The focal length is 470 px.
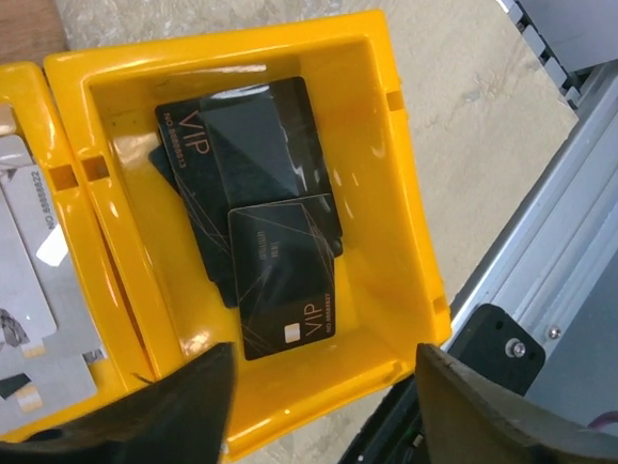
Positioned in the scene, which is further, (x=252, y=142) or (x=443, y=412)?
(x=252, y=142)

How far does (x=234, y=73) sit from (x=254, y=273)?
0.303 ft

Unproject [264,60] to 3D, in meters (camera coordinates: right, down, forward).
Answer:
(-0.016, -0.060, 0.165)

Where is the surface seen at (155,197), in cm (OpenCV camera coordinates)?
(-7.0, -1.6, 21.7)

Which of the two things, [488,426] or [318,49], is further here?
[318,49]

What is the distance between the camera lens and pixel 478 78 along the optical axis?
277mm

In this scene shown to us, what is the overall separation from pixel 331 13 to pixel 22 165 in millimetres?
161

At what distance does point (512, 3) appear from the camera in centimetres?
28.8

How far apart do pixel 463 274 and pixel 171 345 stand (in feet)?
0.65

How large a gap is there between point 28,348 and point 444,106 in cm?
24.5

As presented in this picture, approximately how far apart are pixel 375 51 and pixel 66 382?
0.19 m

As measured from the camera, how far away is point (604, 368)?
0.36m

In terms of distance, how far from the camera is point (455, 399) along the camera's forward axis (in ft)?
0.32

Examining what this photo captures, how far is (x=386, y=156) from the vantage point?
7.20 inches

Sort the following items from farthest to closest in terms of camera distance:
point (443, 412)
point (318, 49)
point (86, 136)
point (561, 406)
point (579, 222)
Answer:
point (579, 222) > point (318, 49) > point (86, 136) > point (443, 412) > point (561, 406)

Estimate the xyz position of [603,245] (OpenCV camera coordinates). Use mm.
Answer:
(220, 10, 333)

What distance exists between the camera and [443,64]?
0.27 metres

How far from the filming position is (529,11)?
31.5 cm

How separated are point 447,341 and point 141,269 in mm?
97

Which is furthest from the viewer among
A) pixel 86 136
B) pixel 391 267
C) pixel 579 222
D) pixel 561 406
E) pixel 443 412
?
pixel 579 222

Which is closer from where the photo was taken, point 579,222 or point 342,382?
point 342,382

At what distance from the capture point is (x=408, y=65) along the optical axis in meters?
0.26

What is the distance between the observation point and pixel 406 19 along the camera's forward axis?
25.5cm
